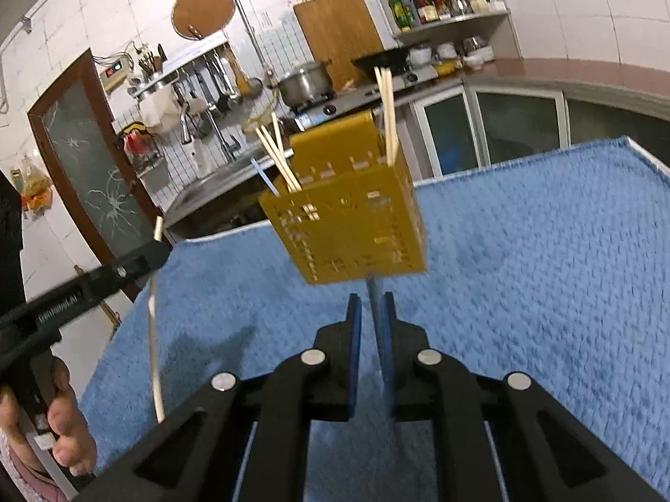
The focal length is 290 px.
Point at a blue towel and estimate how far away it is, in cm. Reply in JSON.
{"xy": [577, 269], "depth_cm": 23.3}
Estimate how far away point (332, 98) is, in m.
1.201
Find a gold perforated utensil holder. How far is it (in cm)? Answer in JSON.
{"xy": [353, 223], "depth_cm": 29.3}
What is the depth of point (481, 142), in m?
1.365
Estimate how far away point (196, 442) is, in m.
0.043
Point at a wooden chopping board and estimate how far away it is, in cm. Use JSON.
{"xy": [338, 26], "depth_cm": 140.4}
